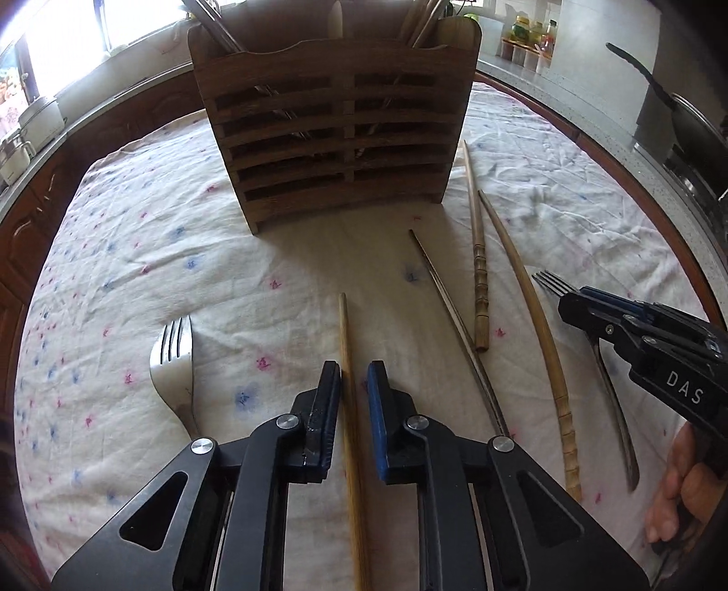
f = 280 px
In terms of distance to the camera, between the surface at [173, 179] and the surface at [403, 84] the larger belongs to the surface at [173, 179].
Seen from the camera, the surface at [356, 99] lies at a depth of 4.6 inches.
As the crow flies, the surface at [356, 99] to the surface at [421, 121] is 1.6 inches.
